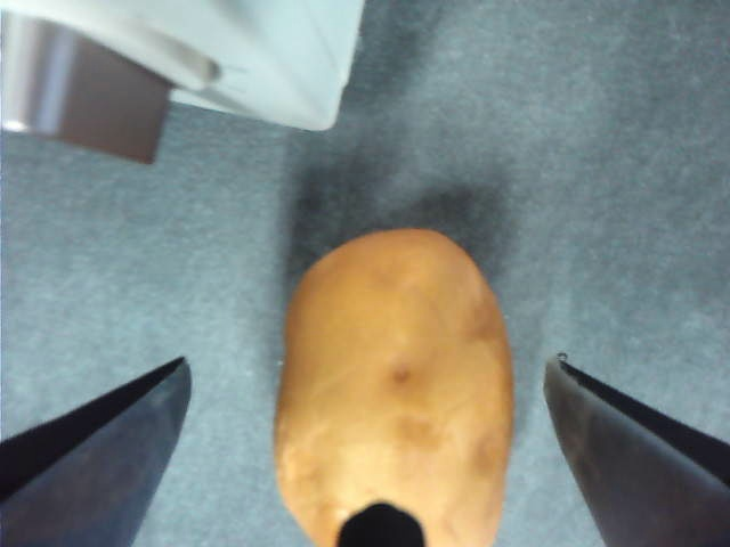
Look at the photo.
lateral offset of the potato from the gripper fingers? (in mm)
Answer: Something like 4 mm right.
